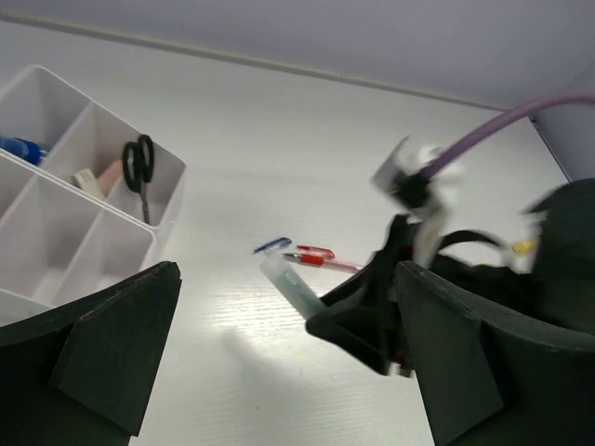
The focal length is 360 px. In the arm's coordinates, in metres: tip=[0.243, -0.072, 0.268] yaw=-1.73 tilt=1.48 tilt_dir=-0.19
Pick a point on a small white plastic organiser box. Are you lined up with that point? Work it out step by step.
Small white plastic organiser box: pixel (71, 243)
Where the gripper would land if lowered straight down: (213, 385)
Error right in the image ≈ -0.156 m
Error up in the image ≈ 0.113 m
Image right, in the arm's axes = (cos(yaw), sin(yaw)) = (cos(-1.73), sin(-1.73)) = (-0.159, -0.987)
Image up, in the arm's axes = (-sin(yaw), cos(yaw)) = (0.987, -0.159)
Move = error right · image right + error up · image up = -0.156 · (-0.159, -0.987) + 0.113 · (0.987, -0.159) = (0.136, 0.136) m
Goal = tip + move = (0.243, -0.072) + (0.136, 0.136) = (0.379, 0.064) m
Length of the move = √(0.136² + 0.136²) = 0.192 m
Lined up (within 0.02 m)? 0.192 ≥ 0.02, so no
